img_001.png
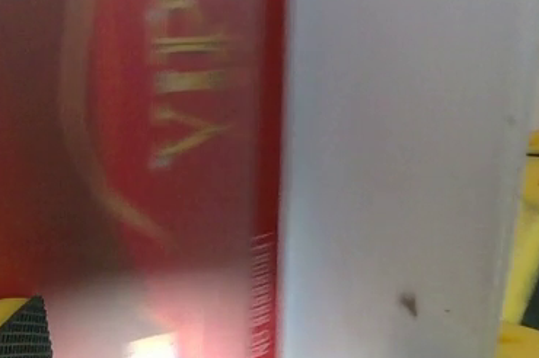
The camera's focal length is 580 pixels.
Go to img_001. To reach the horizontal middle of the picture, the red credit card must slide right.
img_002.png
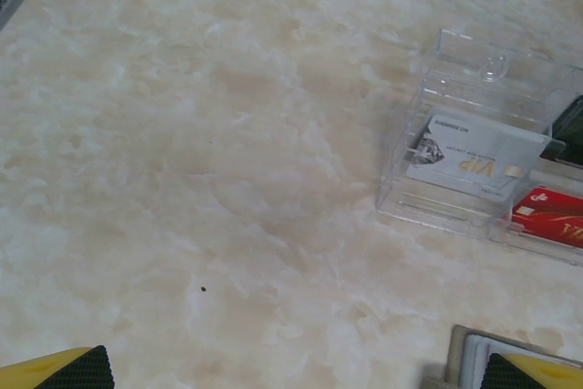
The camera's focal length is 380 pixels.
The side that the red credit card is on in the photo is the right.
